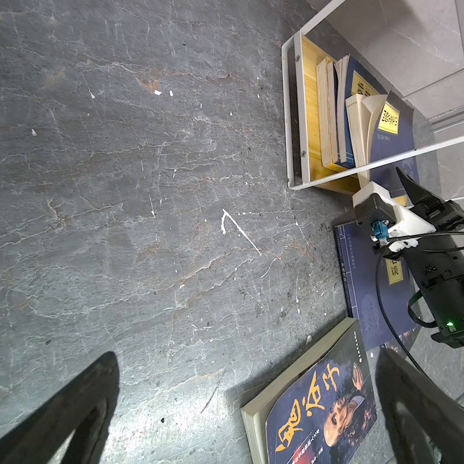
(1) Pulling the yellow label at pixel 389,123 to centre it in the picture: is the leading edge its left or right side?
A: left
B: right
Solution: A
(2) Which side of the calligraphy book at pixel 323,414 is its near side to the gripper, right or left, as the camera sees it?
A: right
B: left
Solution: B
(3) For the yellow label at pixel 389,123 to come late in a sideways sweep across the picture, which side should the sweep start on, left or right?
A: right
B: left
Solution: B
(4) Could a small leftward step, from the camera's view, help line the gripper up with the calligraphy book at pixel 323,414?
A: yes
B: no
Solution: B
